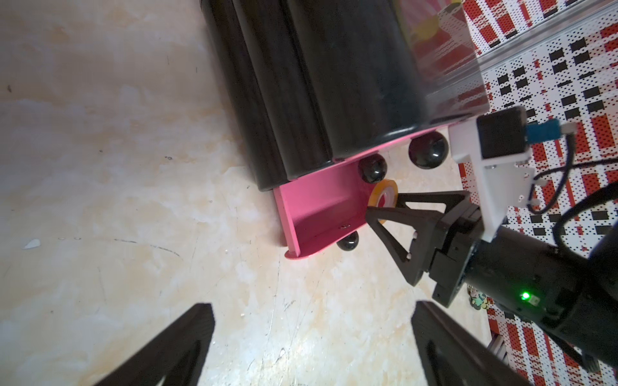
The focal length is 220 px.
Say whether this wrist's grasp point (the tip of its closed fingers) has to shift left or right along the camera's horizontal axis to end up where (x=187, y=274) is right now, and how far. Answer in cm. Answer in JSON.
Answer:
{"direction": "left", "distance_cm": 11.0}

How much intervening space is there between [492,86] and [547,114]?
144 millimetres

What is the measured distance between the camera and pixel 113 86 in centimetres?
18.3

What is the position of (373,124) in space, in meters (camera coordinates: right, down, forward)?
(0.032, -0.032, 0.112)

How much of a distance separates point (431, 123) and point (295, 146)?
0.087m

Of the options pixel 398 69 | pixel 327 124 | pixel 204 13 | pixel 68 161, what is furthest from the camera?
pixel 204 13

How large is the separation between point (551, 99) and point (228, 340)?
31.66 inches

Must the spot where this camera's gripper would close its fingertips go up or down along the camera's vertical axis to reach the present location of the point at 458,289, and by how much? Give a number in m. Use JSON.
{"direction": "down", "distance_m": 0.028}

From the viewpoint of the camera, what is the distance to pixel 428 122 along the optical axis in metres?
0.114

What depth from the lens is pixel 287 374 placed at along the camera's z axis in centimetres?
23.3

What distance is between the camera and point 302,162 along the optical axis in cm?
15.9

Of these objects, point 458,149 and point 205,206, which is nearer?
point 458,149

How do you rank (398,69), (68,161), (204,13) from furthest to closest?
(204,13), (68,161), (398,69)

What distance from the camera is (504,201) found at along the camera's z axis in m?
0.175

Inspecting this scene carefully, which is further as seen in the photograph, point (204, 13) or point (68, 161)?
point (204, 13)

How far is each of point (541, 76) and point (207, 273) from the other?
81.5cm

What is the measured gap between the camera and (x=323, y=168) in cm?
15.3

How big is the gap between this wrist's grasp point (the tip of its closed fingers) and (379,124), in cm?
9.1

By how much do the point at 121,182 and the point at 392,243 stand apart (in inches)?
9.72

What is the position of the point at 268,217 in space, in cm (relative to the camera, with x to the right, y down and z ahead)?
(-4.8, 2.9, 24.7)

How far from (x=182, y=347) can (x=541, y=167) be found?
782 millimetres

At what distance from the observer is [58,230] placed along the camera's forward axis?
151 mm

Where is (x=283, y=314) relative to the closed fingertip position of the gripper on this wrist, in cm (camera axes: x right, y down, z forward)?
(-3.1, 7.8, 14.4)

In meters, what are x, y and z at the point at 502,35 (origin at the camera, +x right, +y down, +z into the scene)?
(0.470, -0.357, 0.531)

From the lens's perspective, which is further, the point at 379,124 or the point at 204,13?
the point at 204,13

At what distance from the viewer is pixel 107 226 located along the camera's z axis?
166mm

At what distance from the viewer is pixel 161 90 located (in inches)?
8.01
